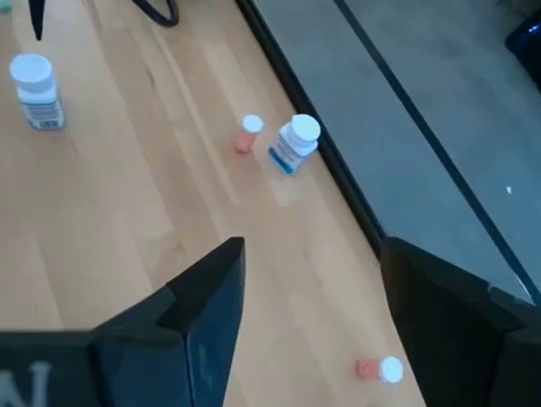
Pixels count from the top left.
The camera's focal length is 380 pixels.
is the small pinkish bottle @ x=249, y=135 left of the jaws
Yes
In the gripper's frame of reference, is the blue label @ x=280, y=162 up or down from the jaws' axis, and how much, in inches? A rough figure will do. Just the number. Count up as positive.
-3
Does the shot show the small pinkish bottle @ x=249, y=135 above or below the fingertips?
Above
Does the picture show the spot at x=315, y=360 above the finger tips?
No
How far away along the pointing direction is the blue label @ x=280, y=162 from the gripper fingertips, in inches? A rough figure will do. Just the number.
16
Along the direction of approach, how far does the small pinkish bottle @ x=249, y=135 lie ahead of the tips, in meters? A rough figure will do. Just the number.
0.38
